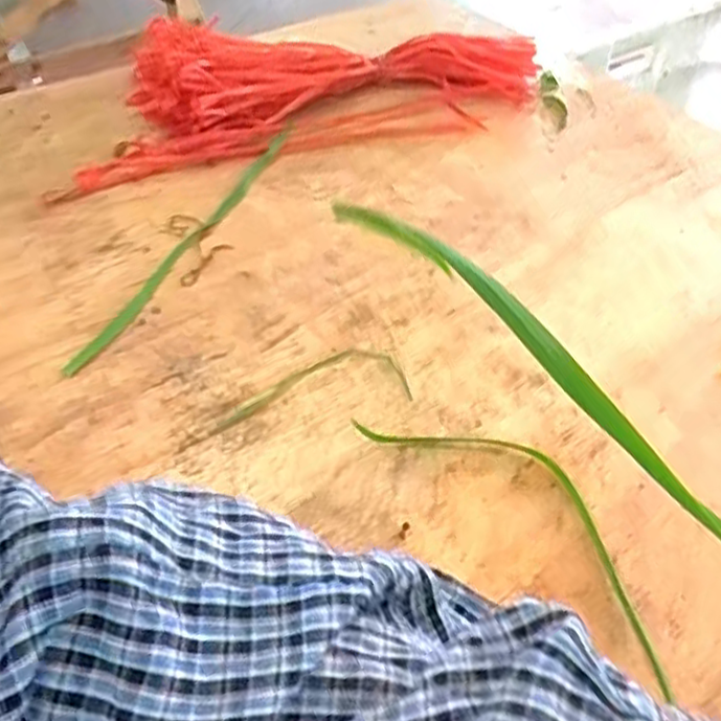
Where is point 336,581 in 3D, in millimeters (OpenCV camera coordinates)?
(-6, 52, 176)

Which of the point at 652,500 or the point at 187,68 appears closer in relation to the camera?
the point at 652,500

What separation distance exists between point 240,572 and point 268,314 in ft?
0.917

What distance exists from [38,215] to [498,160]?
0.336 meters

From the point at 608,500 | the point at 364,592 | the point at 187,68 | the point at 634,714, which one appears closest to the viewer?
the point at 634,714

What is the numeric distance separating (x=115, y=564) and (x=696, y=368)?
377 millimetres

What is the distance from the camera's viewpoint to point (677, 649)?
1.039 feet

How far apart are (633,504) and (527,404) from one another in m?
0.076

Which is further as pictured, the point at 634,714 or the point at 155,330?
the point at 155,330

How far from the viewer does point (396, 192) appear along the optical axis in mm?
531

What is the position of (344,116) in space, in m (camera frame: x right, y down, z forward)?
(-0.013, -0.197, 0.598)

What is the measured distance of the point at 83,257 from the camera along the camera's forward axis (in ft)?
1.528

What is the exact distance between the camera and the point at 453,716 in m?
0.161

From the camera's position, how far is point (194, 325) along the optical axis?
0.437m

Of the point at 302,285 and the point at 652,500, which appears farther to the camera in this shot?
the point at 302,285

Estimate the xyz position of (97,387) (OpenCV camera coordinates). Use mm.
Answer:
(-142, 15, 402)

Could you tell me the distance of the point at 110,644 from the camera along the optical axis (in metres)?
0.154

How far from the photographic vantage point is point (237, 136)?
0.552 metres

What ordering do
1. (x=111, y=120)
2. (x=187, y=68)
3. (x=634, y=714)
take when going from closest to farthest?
(x=634, y=714) < (x=187, y=68) < (x=111, y=120)

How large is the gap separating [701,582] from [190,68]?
447 mm

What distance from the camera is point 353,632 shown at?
0.178 meters

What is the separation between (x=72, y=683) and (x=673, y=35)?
1091 mm

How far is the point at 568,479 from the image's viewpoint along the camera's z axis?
37.5 cm
